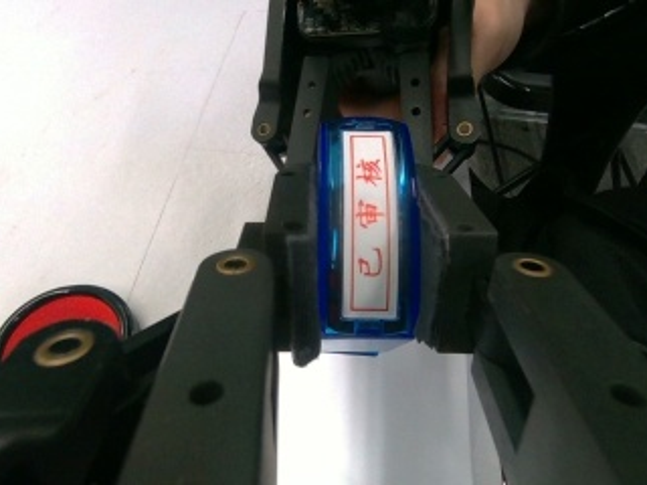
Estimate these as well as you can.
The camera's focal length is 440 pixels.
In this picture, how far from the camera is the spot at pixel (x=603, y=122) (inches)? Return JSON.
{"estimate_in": 14.8}
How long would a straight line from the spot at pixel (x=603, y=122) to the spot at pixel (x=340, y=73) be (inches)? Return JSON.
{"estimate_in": 12.5}
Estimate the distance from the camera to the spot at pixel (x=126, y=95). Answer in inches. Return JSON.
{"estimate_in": 13.6}
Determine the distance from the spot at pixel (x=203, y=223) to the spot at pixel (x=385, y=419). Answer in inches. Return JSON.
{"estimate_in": 6.2}
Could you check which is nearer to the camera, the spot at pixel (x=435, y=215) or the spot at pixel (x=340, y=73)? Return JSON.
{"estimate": "spot at pixel (x=435, y=215)"}
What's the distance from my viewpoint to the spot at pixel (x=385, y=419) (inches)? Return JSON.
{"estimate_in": 8.2}
